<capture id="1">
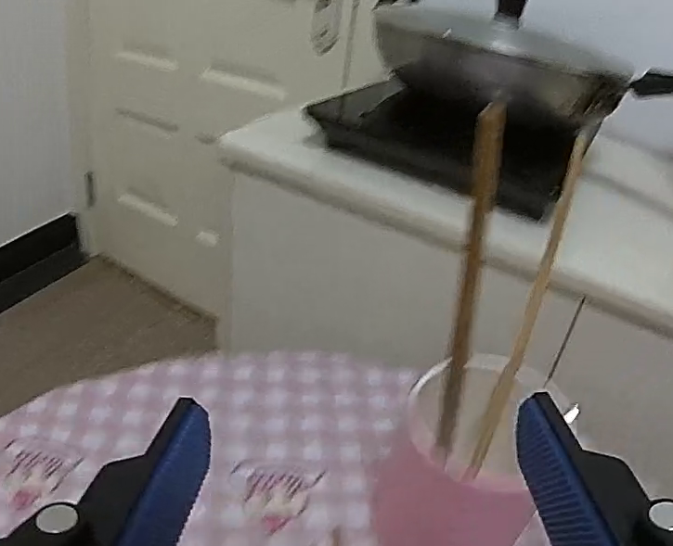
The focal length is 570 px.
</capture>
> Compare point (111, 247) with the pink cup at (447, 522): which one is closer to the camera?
Going with the pink cup at (447, 522).
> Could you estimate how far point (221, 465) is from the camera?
It's 13.2 inches away.
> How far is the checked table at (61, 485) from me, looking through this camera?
Roughly 11.9 inches.
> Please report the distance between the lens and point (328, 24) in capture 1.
Depth: 39.0 inches.
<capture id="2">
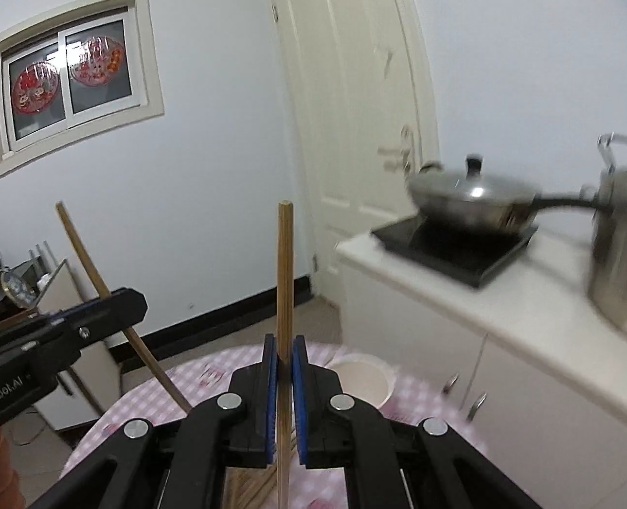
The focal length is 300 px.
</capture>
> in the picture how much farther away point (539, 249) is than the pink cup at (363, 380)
Just about 10.4 inches.
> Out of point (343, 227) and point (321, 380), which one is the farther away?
Point (343, 227) is deeper.
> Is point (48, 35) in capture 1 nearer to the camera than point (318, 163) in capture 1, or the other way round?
Point (318, 163) in capture 1 is nearer the lens.
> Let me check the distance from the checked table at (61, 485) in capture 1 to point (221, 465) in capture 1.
~4.0 inches
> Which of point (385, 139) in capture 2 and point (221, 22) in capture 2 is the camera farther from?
It would be point (221, 22) in capture 2.
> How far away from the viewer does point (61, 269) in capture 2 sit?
Its depth is about 39.9 inches.
